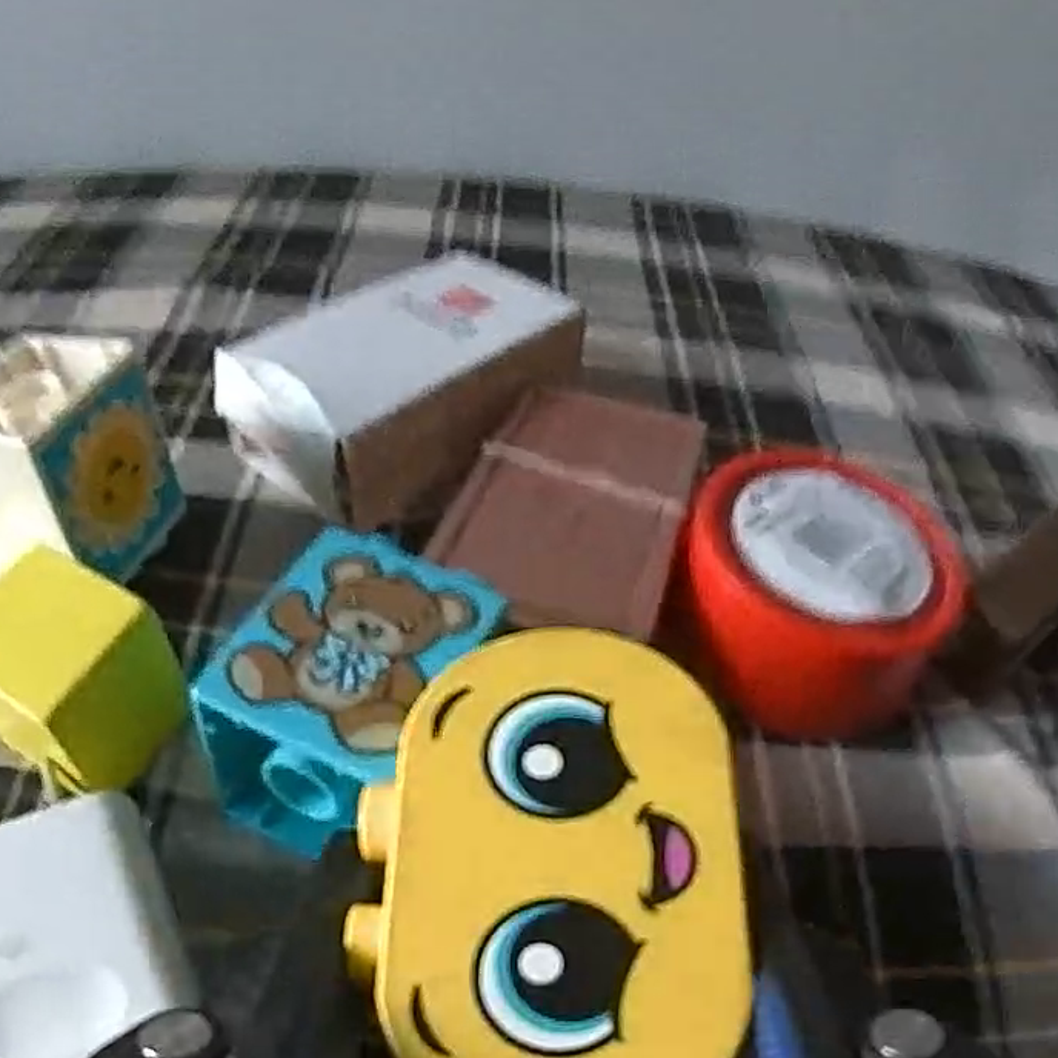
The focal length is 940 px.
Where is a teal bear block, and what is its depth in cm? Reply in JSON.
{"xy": [339, 678], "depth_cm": 12.6}
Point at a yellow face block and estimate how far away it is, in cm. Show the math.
Location: (569, 894)
Edge pixels: (352, 909), (746, 881)
Apparent size = sqrt((746 - 352)**2 + (909 - 881)**2) = 395 px
Real size ~ 4.4 cm
Depth = focal length * real size / apparent size = 940 * 4.4 / 395 = 10.5 cm
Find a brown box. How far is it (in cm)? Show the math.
Location: (577, 509)
Edge pixels: (467, 482), (676, 540)
Apparent size = sqrt((676 - 467)**2 + (540 - 482)**2) = 217 px
Real size ~ 4.1 cm
Depth = focal length * real size / apparent size = 940 * 4.1 / 217 = 17.8 cm
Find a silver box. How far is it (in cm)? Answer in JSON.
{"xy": [400, 379], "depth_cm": 18.5}
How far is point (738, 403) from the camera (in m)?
0.24
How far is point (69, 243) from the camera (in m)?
0.27
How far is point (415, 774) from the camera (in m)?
0.11
